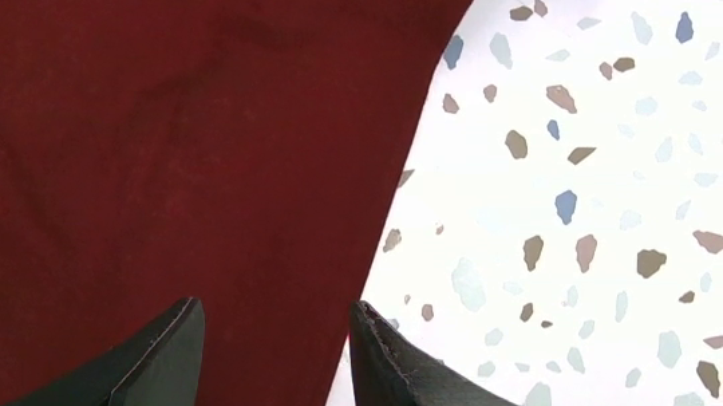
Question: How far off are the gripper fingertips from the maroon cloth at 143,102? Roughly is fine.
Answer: Measured at the fingertips, my distance to the maroon cloth is 15 cm.

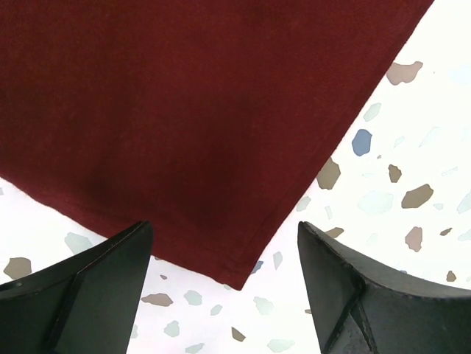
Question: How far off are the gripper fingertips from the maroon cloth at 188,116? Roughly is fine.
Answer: Measured at the fingertips, my distance to the maroon cloth is 6 cm.

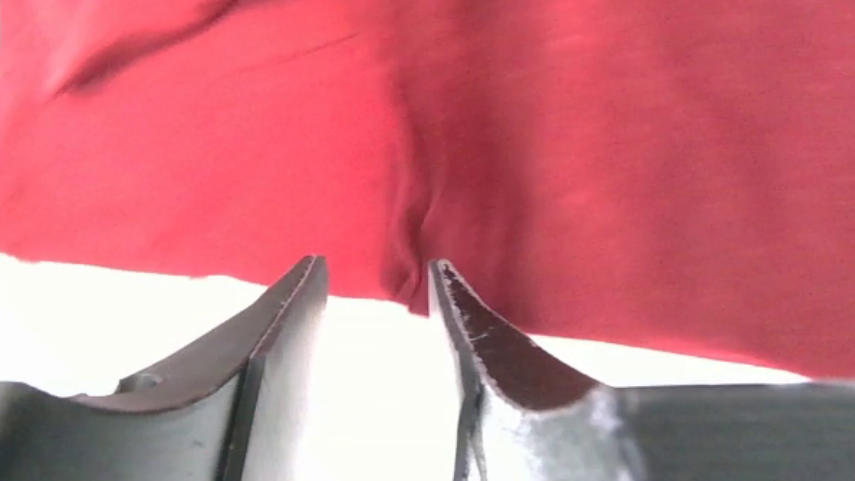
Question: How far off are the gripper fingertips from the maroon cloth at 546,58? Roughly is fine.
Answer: Measured at the fingertips, my distance to the maroon cloth is 8 cm.

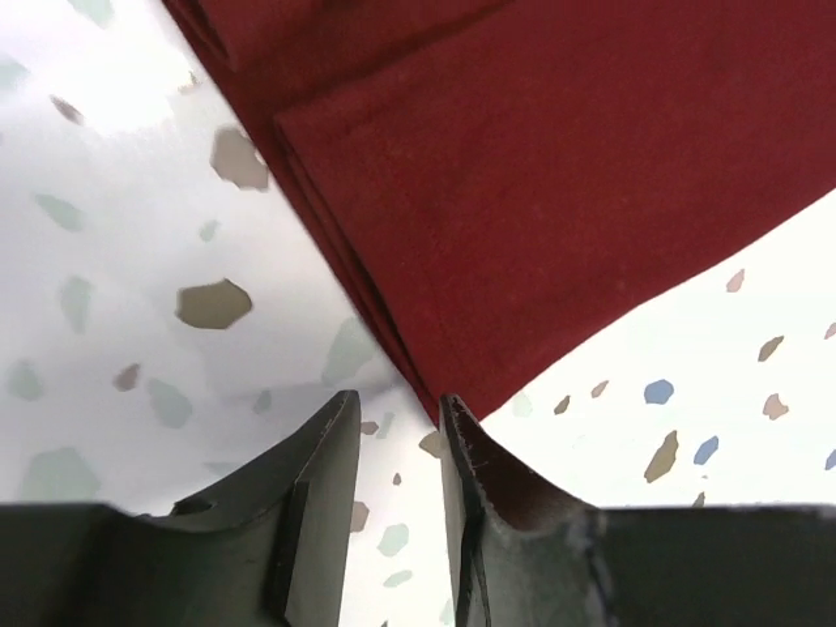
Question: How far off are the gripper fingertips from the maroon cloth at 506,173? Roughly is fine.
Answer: Measured at the fingertips, my distance to the maroon cloth at 506,173 is 7 cm.

